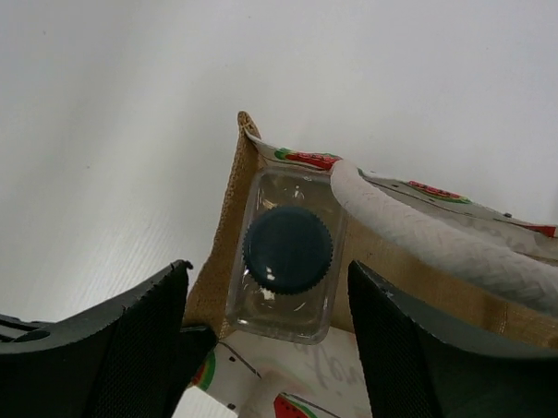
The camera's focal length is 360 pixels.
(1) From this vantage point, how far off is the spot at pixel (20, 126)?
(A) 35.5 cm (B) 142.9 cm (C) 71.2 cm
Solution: (A)
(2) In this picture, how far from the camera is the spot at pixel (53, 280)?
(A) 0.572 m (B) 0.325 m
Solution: (B)
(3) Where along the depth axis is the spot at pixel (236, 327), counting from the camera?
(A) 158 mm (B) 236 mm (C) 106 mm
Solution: (A)
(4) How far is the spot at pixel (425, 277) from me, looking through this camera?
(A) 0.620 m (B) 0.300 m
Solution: (B)
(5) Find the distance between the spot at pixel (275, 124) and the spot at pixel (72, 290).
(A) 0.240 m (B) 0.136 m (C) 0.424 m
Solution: (A)
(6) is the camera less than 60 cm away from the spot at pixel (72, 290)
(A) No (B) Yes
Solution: (B)
